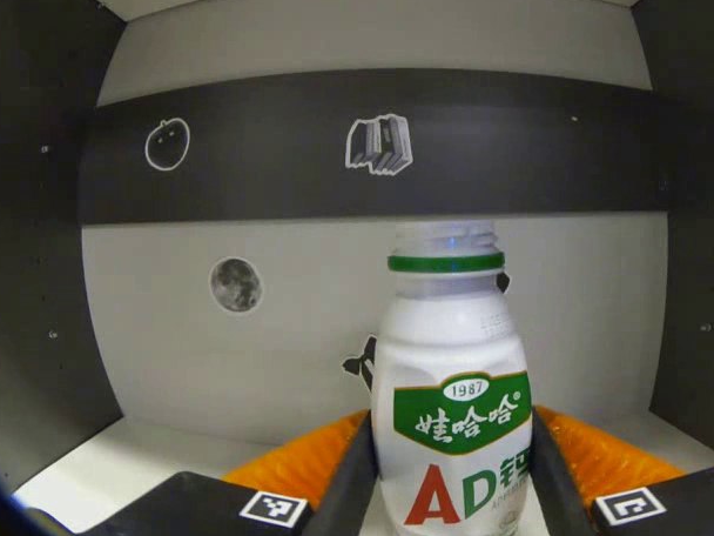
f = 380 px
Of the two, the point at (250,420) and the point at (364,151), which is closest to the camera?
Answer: point at (364,151)
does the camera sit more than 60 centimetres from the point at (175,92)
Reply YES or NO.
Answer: NO
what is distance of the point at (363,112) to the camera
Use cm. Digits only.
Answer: 23.5
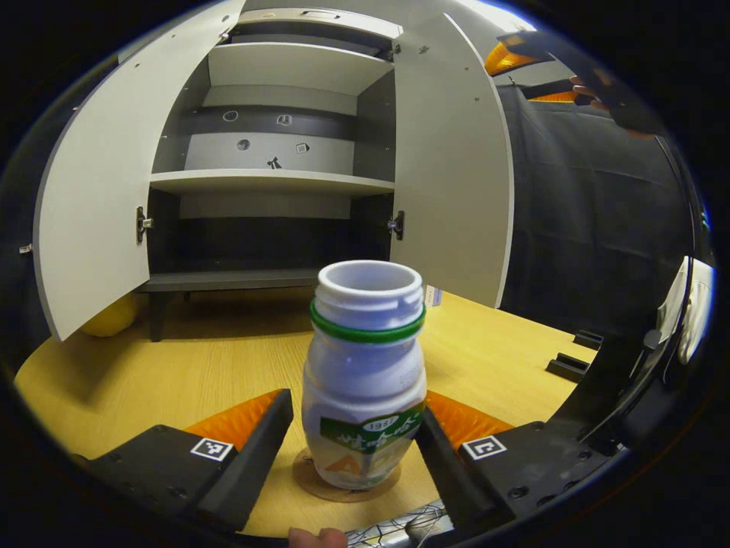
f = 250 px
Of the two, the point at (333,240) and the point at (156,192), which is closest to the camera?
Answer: point at (156,192)
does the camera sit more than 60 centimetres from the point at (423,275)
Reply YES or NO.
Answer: NO
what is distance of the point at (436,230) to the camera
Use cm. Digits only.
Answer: 37.1
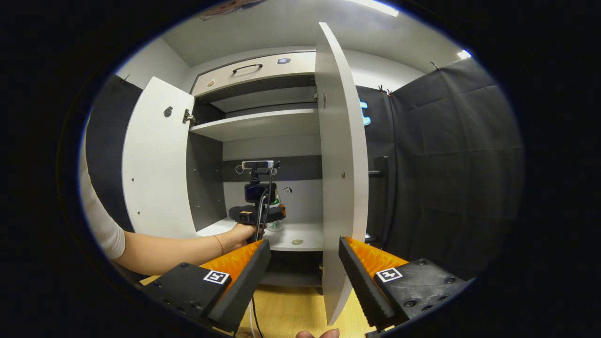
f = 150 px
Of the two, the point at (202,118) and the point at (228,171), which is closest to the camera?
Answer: point at (202,118)
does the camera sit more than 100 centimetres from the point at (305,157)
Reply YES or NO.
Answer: NO
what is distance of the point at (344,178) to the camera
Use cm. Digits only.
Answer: 16.4
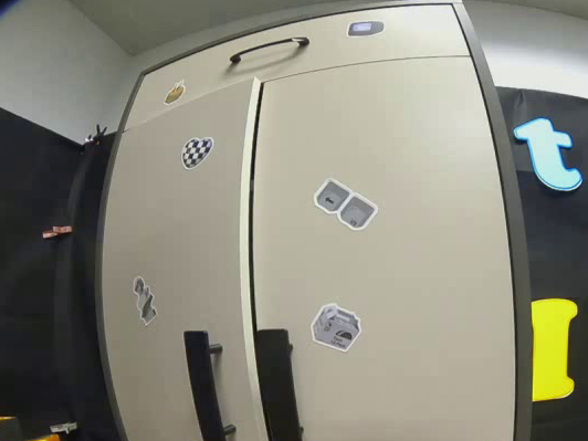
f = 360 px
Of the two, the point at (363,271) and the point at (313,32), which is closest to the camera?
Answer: point at (363,271)
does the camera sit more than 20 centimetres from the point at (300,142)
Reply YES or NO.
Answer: YES
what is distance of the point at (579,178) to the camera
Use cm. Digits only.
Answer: 77.7
